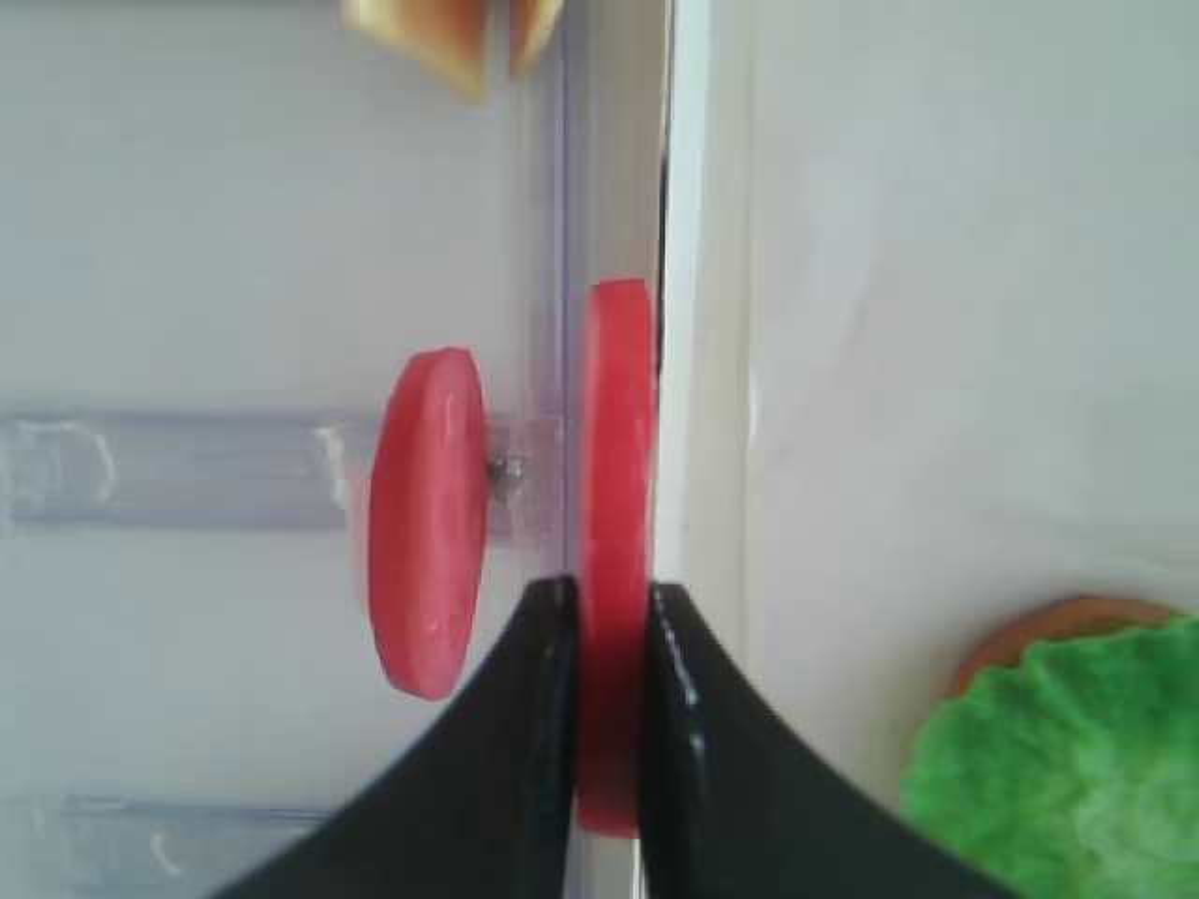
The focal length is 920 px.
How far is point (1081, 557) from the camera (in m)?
0.254
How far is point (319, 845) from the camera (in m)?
0.064
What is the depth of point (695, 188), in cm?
23.6
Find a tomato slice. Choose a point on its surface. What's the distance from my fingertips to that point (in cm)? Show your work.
Where the fingertips would meet: at (609, 620), depth ≈ 12.1 cm
Tomato slice: at (615, 469), depth ≈ 10.3 cm
Forward = object depth - fingertip depth = 10.3 - 12.1 = -1.8 cm
Right of the fingertips ≈ 0.0 cm
Down from the fingertips ≈ -2.1 cm
Total distance = √(forward² + right² + down²) = √((-1.8)² + 0.0² + (-2.1)²) = 2.8 cm
